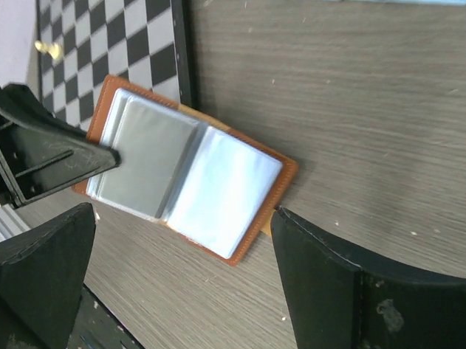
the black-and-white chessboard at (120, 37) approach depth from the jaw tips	27.5 centimeters
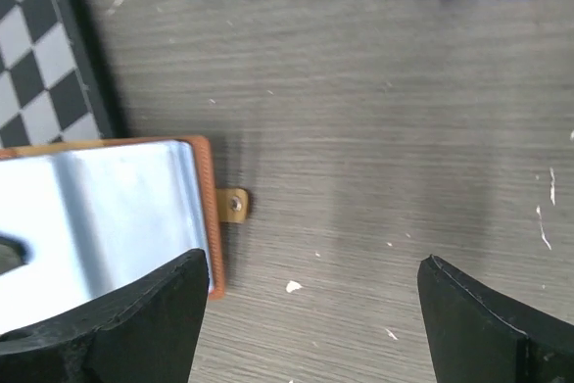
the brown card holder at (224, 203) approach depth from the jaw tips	10.0 centimeters
